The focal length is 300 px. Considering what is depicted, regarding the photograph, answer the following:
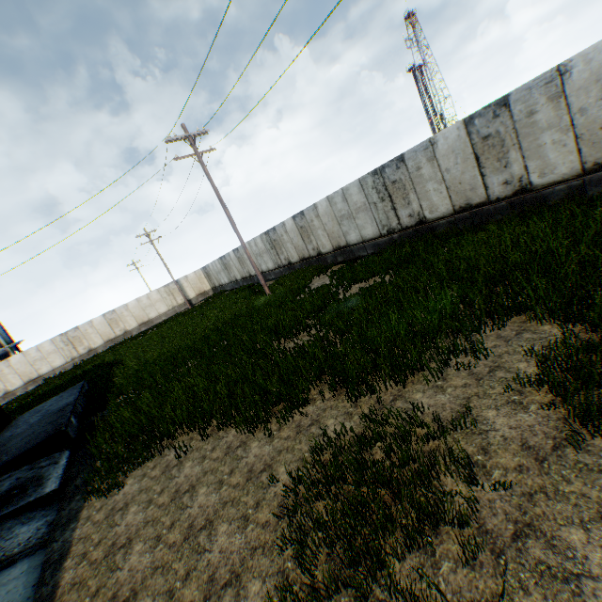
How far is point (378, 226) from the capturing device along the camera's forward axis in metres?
14.4

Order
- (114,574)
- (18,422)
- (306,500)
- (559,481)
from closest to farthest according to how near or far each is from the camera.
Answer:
(559,481) → (306,500) → (114,574) → (18,422)

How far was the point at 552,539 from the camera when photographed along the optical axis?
2.32 metres

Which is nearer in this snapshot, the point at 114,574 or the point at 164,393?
the point at 114,574

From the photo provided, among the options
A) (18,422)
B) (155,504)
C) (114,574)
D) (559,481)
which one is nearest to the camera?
(559,481)

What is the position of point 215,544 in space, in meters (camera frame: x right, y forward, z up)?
(-1.03, 3.65, -2.95)

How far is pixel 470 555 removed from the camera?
93.7 inches

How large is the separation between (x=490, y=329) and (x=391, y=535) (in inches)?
153

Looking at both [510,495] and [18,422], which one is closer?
[510,495]

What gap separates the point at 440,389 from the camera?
4.37m

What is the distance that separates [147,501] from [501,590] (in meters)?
5.13

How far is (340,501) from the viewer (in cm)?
320

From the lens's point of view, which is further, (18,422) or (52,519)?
(18,422)

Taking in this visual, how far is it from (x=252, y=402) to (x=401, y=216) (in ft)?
34.8

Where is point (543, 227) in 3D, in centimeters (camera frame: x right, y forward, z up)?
(608, 756, 185)

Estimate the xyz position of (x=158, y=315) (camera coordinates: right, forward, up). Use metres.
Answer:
(-16.88, 35.66, -1.73)

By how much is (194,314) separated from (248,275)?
6.22 metres

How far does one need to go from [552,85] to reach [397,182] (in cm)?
539

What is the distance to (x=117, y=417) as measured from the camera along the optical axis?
9.23 m

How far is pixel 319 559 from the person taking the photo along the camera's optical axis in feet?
9.68

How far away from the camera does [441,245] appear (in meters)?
11.0

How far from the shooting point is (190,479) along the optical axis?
16.6 feet

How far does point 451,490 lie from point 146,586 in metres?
3.66
